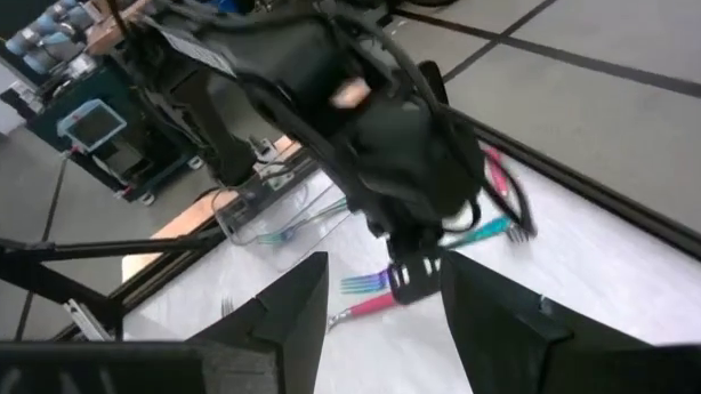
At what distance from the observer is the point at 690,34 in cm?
165.2

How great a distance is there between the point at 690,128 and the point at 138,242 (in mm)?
1836

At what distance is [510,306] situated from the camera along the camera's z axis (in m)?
0.070

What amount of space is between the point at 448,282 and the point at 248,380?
68 mm

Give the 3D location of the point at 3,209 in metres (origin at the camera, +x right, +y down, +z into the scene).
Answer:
(-3.447, 0.125, 3.597)

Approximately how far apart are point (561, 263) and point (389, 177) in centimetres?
31.5

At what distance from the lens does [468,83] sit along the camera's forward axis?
81.66 inches

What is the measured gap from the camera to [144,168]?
268.6 centimetres

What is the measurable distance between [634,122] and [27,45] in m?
3.026

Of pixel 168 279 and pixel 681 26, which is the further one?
pixel 681 26

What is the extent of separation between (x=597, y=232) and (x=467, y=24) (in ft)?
7.774

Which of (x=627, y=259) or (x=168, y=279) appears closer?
(x=627, y=259)

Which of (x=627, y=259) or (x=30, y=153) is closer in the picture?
(x=627, y=259)

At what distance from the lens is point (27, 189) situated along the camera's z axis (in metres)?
3.692

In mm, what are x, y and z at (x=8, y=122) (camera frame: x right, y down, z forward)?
(-3782, -820, 4014)

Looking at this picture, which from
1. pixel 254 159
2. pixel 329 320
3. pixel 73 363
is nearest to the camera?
pixel 73 363

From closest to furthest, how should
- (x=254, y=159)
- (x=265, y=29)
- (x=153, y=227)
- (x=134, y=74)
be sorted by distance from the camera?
(x=265, y=29) → (x=134, y=74) → (x=254, y=159) → (x=153, y=227)

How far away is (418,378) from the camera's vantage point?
0.424 metres

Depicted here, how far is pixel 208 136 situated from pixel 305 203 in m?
0.222

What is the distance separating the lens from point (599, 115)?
62.22 inches

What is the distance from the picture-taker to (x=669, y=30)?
5.626 ft

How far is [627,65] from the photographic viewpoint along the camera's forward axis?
1688mm

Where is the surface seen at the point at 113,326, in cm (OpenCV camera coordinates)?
(-44.9, 24.5, 68.5)
